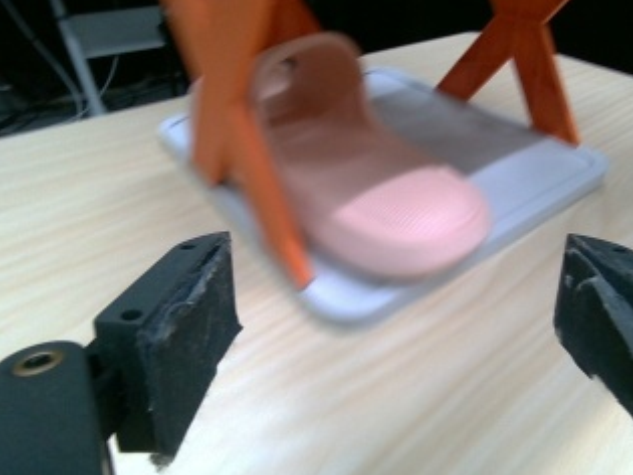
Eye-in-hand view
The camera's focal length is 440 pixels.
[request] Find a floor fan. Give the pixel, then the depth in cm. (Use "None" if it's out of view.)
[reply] None
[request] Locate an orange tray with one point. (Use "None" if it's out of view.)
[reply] None
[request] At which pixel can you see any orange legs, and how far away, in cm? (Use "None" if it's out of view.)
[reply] (246,166), 21.5 centimeters
